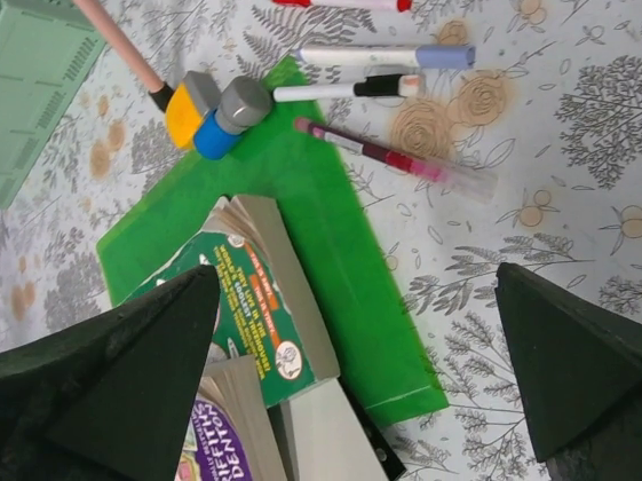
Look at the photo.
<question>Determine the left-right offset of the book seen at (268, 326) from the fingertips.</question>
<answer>Left: 5.7 cm.</answer>
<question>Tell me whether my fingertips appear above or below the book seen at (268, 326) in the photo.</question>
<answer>Above.</answer>
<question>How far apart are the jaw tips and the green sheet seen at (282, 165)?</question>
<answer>21.6 cm.</answer>
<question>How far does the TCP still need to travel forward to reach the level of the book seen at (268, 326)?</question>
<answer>6.3 cm.</answer>
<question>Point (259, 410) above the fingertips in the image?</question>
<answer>No.</answer>
